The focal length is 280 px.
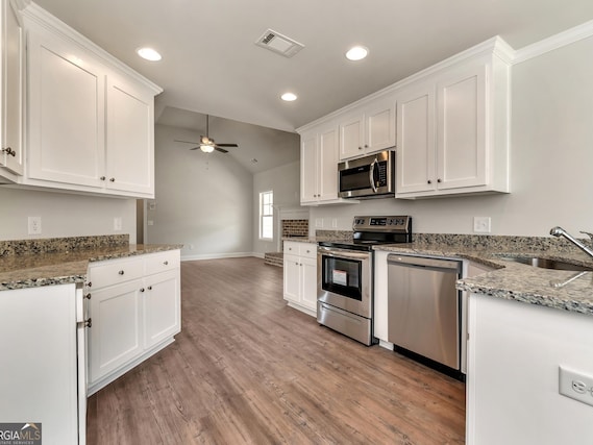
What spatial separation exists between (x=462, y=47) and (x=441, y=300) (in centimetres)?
194

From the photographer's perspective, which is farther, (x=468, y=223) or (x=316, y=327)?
(x=316, y=327)

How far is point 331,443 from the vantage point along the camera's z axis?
1.43 metres

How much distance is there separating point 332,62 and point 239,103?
51.4 inches

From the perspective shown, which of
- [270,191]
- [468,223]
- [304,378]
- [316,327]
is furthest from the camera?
[270,191]

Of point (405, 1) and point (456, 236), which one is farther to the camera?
point (456, 236)

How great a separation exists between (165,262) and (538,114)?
3.23 meters

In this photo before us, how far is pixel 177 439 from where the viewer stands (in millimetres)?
1484

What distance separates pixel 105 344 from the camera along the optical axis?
1.89m

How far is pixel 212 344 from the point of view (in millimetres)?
2611

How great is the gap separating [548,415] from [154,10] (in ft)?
8.75

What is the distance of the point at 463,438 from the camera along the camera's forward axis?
4.66 ft

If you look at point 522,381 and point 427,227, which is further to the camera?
point 427,227

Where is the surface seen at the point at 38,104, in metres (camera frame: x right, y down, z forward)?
(-1.62, -0.74, 1.82)

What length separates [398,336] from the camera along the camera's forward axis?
7.64 ft

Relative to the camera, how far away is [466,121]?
214 cm

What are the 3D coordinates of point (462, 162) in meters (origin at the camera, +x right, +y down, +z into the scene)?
(1.34, -0.49, 2.17)

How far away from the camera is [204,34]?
202 centimetres

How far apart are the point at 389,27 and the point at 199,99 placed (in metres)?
2.08

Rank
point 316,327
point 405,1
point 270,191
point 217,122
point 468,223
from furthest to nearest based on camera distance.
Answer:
point 270,191, point 217,122, point 316,327, point 468,223, point 405,1

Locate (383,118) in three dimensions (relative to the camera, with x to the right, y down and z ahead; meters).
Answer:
(0.89, -1.07, 2.80)

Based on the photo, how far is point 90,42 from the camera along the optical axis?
210 cm

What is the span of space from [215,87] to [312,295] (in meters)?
2.48
